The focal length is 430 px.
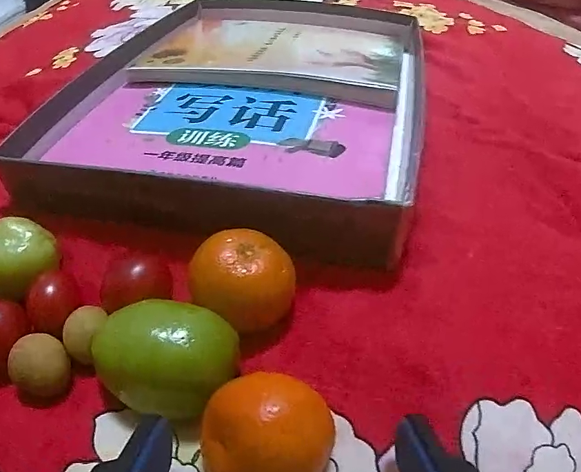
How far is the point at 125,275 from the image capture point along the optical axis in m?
0.16

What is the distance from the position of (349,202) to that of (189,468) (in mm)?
112

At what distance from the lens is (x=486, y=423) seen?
0.403 feet

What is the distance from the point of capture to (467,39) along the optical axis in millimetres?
370

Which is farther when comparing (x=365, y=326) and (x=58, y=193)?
(x=58, y=193)

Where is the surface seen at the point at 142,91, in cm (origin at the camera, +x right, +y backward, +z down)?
(-11.1, -29.8, -11.5)

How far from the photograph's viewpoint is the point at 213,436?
11.3 cm

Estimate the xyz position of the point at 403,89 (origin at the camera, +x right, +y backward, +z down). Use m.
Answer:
(0.077, -0.276, -0.104)

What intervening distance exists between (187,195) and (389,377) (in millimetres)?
110

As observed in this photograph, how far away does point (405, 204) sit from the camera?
0.512 feet

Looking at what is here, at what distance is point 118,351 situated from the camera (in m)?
0.13

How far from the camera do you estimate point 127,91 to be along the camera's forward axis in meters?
0.30

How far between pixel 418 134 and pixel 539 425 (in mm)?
142

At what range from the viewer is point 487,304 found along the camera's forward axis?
16.2 cm

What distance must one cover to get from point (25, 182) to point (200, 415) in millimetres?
163

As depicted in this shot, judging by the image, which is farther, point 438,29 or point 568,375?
point 438,29

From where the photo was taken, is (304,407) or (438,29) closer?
(304,407)

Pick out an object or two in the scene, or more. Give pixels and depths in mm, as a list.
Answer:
- green fruit (167, 357): 127 mm
- pink book (222, 133): 250 mm
- box (222, 188): 168 mm
